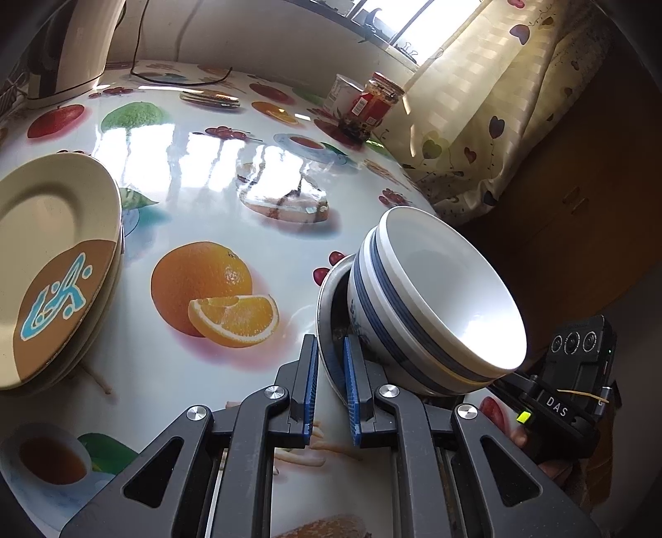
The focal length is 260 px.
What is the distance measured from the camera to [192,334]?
4.70 inches

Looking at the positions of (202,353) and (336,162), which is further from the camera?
(336,162)

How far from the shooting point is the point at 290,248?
7.49 inches

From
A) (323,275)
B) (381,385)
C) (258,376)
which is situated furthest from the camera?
(323,275)

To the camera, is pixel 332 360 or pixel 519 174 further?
pixel 519 174

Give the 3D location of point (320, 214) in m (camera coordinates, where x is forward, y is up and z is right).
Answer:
(0.233, 0.058, -0.008)

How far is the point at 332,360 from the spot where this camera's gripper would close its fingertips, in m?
0.01

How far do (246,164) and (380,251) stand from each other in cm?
18.0

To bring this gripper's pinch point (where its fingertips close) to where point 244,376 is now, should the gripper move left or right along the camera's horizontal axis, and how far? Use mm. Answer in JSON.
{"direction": "left", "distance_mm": 45}

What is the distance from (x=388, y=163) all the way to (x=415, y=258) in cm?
34.9

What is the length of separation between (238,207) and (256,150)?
0.10 meters

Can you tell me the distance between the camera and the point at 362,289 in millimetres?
110

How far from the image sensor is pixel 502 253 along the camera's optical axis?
84.5cm

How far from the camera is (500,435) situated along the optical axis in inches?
1.95

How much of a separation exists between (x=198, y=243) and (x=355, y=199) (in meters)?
0.19

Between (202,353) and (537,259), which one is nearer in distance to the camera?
(202,353)

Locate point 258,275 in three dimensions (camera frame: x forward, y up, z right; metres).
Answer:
(0.163, 0.001, -0.046)

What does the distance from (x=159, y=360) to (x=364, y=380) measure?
100 millimetres

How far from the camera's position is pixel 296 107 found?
0.39m

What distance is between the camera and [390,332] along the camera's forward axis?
0.10 m

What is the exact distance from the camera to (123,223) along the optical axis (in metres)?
0.12

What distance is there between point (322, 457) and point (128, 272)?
0.15 meters

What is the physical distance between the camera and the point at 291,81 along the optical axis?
1.519ft

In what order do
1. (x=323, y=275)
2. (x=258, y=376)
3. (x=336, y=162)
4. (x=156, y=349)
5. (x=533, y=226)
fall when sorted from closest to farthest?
(x=156, y=349) < (x=258, y=376) < (x=323, y=275) < (x=336, y=162) < (x=533, y=226)

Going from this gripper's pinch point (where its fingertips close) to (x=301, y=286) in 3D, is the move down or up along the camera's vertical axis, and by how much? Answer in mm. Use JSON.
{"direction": "up", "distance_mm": 28}

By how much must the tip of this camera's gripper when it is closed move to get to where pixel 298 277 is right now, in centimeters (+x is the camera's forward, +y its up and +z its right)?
(4.9, 3.5, -2.1)

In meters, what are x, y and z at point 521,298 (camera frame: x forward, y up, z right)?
(0.805, -0.085, 0.776)
